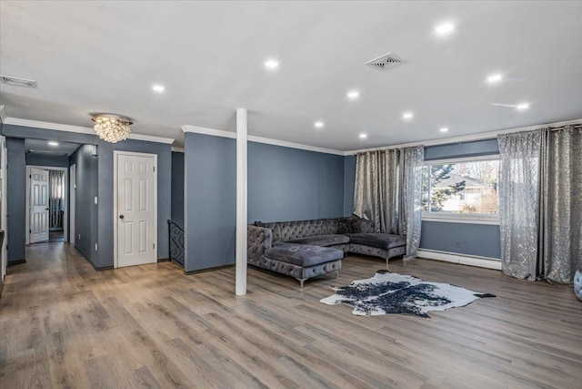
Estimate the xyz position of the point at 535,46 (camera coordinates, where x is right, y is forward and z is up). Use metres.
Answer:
(1.94, 2.44, 1.17)

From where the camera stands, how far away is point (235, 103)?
3986 mm

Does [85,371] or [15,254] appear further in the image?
[15,254]

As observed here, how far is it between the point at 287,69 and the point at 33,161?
29.9 feet

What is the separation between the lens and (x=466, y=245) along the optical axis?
6.11 meters

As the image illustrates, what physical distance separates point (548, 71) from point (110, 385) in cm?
459

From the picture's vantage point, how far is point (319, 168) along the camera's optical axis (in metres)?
7.58

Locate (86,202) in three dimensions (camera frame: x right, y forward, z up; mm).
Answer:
(-4262, 6387, -171)

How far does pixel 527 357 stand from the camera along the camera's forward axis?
2.60 m

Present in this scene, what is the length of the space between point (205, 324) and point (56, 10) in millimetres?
2916

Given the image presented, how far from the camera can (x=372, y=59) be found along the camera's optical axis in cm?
267

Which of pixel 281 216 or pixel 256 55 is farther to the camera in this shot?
pixel 281 216

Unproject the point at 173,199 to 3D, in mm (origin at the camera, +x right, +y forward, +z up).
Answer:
(-2771, 7199, -128)

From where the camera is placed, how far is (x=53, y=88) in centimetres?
338

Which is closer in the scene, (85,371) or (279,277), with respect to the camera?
(85,371)

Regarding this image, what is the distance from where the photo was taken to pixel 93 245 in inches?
226

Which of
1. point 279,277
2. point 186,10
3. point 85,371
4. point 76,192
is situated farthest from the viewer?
point 76,192

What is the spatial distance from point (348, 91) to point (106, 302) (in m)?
3.95

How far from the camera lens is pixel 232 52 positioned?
2545 mm

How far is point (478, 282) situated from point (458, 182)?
233cm

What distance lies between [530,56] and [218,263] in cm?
520

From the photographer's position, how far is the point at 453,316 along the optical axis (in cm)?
349

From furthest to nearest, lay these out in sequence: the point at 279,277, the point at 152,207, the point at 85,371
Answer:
the point at 152,207, the point at 279,277, the point at 85,371
